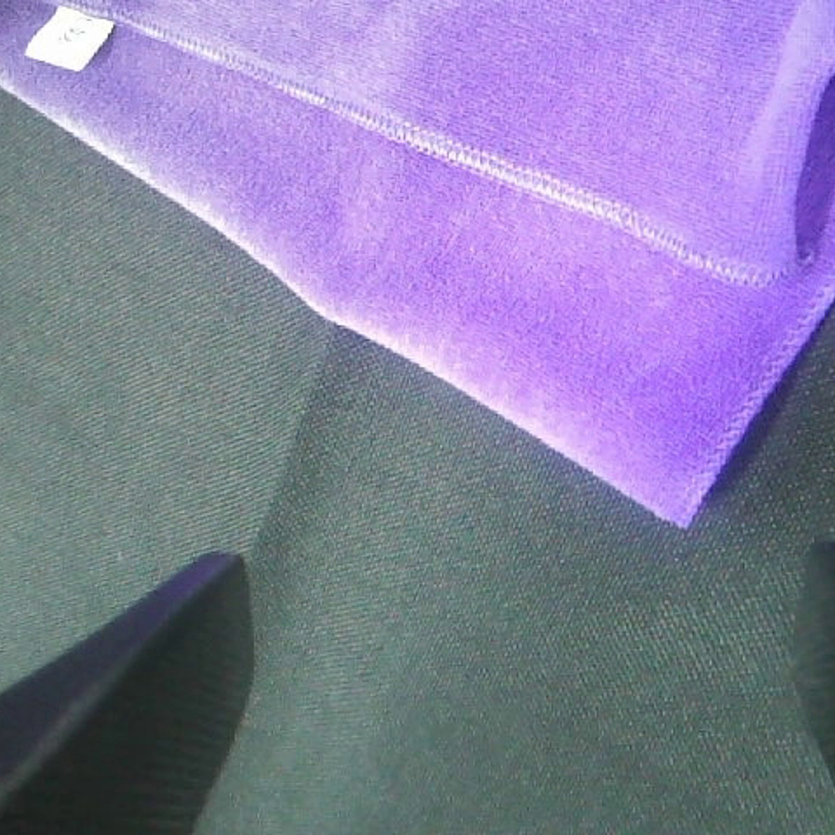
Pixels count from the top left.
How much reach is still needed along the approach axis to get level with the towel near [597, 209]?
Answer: Roughly 12.5cm.
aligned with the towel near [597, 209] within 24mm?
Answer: No.
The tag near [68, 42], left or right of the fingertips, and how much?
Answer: Left: 14.1cm.
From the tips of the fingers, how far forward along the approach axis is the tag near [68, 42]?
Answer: Roughly 20.5cm.
